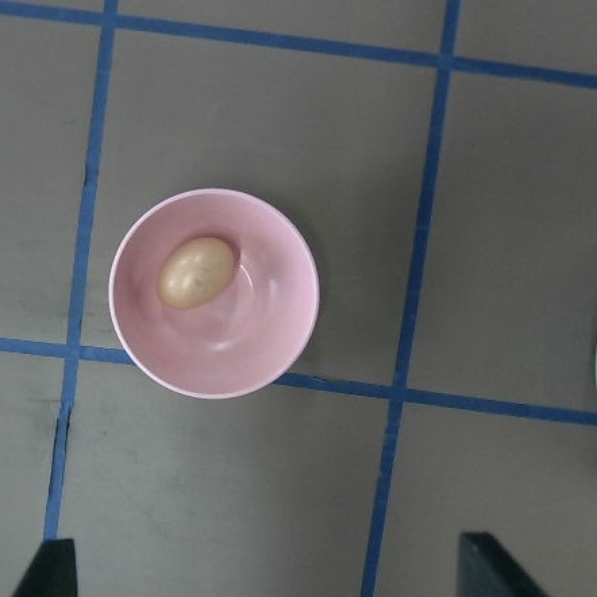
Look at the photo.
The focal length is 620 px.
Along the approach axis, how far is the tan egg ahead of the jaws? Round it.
approx. 11in
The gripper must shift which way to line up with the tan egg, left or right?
left
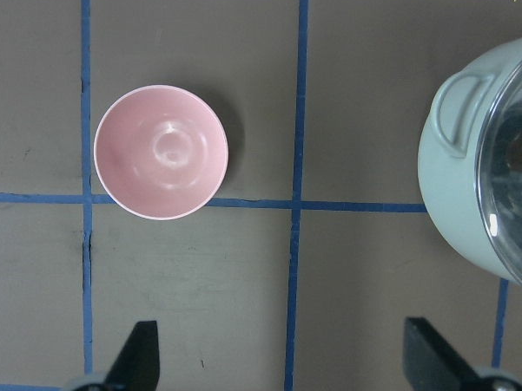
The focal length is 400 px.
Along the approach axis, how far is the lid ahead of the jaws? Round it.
approx. 10in
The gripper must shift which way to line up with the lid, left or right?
right
